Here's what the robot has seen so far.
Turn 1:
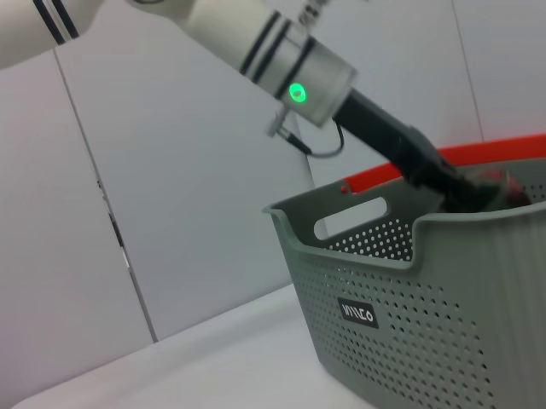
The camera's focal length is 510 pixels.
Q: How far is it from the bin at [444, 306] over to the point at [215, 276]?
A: ~61 centimetres
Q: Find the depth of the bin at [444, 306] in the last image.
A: ~35 centimetres
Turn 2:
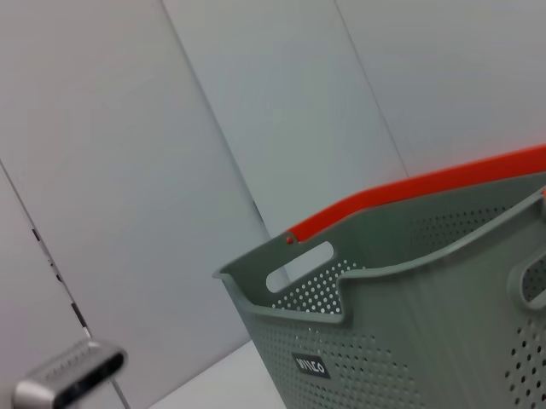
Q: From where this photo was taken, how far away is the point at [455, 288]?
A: ~32 centimetres
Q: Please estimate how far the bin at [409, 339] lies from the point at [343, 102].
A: ~42 centimetres
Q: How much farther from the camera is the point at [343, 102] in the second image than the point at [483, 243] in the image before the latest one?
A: 40 centimetres
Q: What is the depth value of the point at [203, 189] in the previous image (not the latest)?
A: ~90 centimetres
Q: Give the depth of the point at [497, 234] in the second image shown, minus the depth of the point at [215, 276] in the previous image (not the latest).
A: -59 centimetres
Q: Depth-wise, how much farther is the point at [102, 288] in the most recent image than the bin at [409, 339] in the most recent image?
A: ~53 centimetres
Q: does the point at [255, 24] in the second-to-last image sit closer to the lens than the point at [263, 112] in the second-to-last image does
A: yes
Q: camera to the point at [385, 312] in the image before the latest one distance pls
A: ~41 centimetres
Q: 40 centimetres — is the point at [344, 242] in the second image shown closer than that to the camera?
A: no
